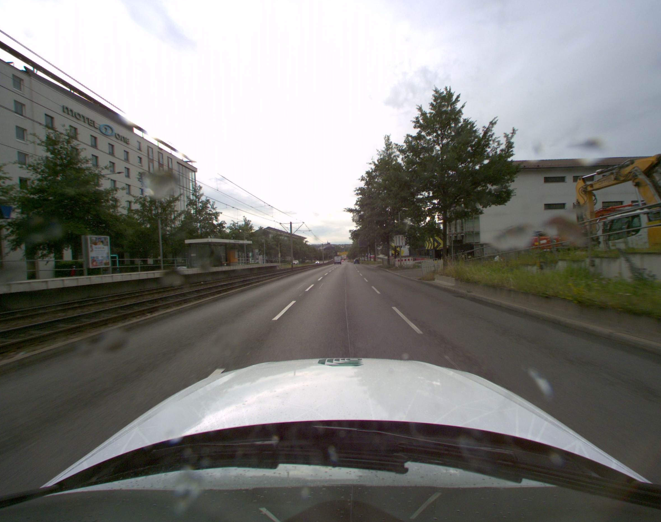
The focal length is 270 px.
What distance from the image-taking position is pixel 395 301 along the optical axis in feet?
30.5

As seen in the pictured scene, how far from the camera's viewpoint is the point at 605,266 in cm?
737

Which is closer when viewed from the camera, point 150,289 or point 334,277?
point 150,289

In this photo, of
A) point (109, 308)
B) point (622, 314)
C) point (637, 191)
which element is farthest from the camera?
point (637, 191)

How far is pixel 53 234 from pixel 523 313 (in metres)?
33.2

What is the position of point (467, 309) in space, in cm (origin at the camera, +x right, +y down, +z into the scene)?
(389, 137, 762)

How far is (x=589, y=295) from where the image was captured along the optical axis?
19.2 feet

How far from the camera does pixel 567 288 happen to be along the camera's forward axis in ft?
20.4

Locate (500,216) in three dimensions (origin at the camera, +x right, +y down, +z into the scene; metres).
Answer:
(20.98, -5.40, 32.75)

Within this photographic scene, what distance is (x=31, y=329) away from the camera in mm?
7221

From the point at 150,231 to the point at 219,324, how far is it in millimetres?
36911

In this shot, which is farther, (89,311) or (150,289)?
(150,289)

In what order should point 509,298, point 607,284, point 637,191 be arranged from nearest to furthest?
point 607,284 → point 509,298 → point 637,191

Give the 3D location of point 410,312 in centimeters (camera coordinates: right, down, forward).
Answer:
(218, 137, 728)

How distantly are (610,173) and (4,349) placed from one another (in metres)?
24.4

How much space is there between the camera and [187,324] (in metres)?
6.41

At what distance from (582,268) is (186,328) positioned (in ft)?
34.8

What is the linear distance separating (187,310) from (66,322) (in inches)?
135

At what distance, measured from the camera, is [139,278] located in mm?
16419

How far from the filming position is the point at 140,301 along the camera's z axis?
1192cm

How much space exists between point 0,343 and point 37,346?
5.44ft

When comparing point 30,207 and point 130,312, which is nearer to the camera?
point 130,312

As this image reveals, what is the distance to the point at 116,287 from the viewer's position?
51.5 feet
